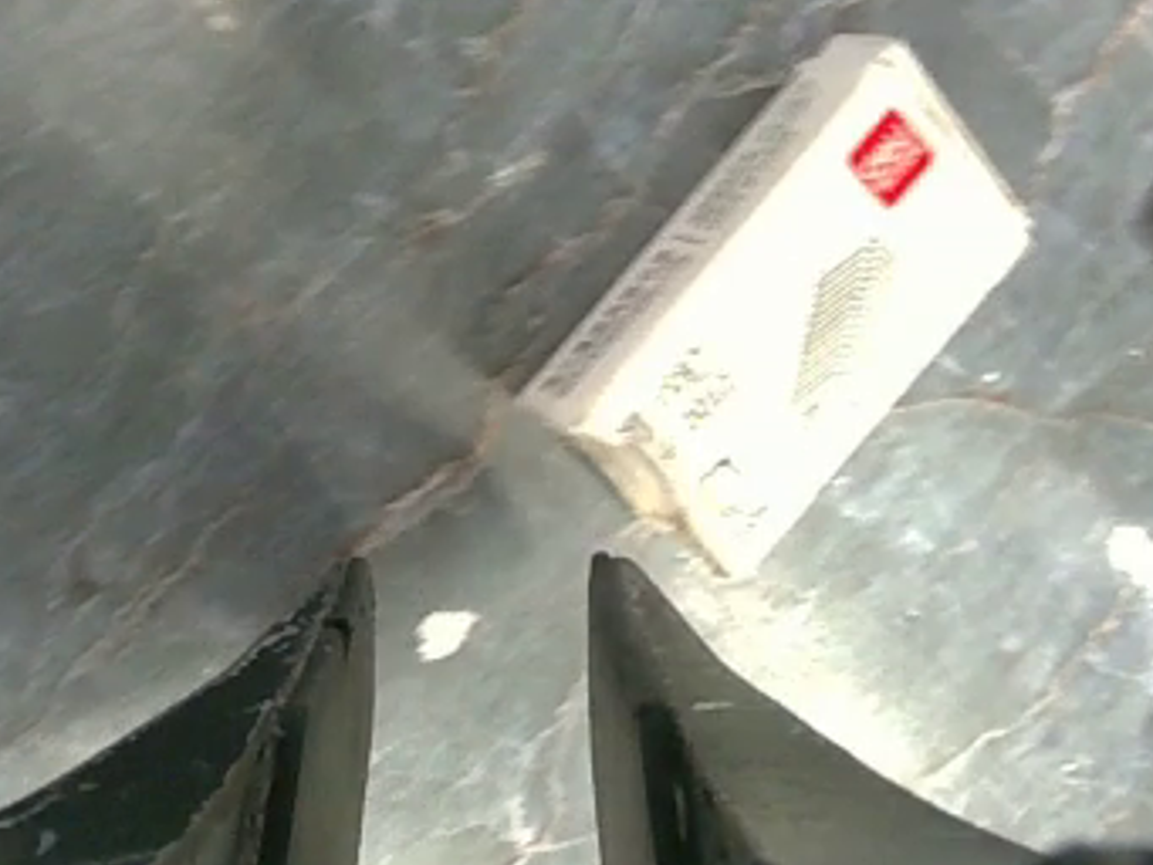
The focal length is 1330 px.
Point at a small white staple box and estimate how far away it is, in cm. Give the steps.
Pixel: (853, 228)
Edge pixels: (626, 495), (951, 115)
Apparent size = sqrt((951 - 626)^2 + (495 - 115)^2) = 500 px
Physical size: about 5.5 cm
Distance = focal length * physical size / apparent size = 1330 * 5.5 / 500 = 14.6 cm
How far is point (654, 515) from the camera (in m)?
0.159
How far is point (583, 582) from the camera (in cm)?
16.5
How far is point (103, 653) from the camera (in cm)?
14.3
